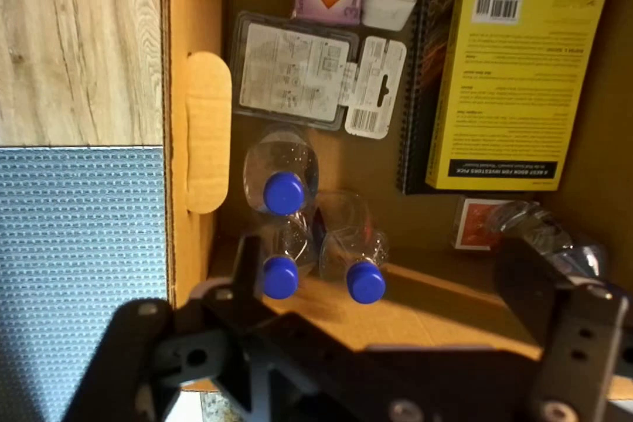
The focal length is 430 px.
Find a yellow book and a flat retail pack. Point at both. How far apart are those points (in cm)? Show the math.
Yellow book: at (509, 99), depth ≈ 44.4 cm
Flat retail pack: at (296, 71), depth ≈ 43.7 cm
Difference across the image ≈ 22.2 cm
Depth difference = 44.4 − 43.7 = 0.7 cm
Straight-line distance = √(difference across the image² + depth difference²) = √(22.2² + 0.7²) = 22.2 cm
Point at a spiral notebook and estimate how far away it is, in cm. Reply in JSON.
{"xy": [415, 116], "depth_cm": 47.7}
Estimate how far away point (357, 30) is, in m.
0.434
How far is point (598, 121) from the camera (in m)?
0.433
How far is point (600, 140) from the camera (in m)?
0.430
